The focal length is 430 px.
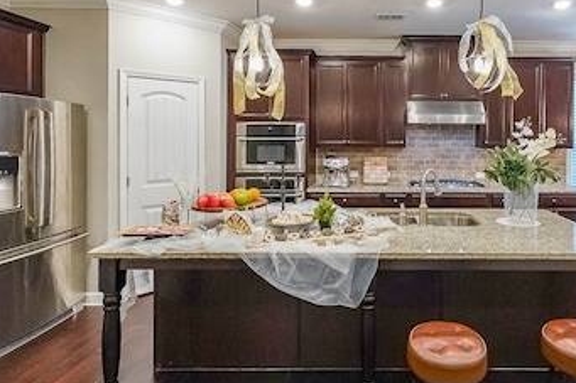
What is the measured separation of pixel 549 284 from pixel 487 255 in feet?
2.48

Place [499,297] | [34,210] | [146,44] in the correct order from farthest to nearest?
[146,44] > [34,210] > [499,297]

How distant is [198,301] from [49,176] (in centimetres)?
168

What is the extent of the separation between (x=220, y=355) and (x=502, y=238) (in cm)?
184

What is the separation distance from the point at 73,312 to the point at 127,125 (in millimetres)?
1622

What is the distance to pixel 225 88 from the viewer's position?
193 inches

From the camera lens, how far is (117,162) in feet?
14.0

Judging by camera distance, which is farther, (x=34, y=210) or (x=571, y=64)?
(x=571, y=64)

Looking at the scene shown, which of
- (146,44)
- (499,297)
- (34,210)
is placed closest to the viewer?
(499,297)

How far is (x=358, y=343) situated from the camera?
271 cm

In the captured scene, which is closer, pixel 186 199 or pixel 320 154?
pixel 186 199

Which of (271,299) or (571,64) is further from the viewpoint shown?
(571,64)

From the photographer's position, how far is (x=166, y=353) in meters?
2.96

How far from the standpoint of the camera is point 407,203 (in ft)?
14.9

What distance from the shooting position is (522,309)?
244 centimetres

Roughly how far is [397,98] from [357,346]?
9.80ft

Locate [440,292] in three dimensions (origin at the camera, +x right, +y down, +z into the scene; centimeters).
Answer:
(93, 61, 252)

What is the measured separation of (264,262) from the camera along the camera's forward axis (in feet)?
7.28

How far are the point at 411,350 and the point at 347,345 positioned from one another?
93 centimetres

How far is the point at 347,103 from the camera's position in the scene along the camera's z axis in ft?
16.0

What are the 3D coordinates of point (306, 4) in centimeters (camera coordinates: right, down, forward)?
(20, -176, 395)

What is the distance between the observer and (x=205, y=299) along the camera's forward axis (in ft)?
9.32

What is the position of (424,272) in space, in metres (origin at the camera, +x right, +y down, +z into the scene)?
(0.84, 0.48, 2.53)
